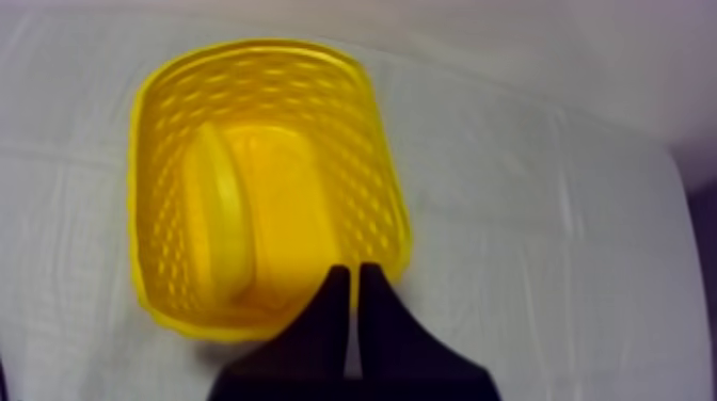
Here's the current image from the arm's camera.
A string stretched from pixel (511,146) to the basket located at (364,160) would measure 0.217 m.
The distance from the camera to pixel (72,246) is 0.289 m.
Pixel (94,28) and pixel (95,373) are 0.355 m apart.
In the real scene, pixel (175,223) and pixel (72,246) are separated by 0.109 m, point to point.
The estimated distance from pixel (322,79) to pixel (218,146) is 0.111 m.
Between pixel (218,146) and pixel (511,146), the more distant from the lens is pixel (511,146).
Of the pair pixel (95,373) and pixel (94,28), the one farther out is pixel (94,28).
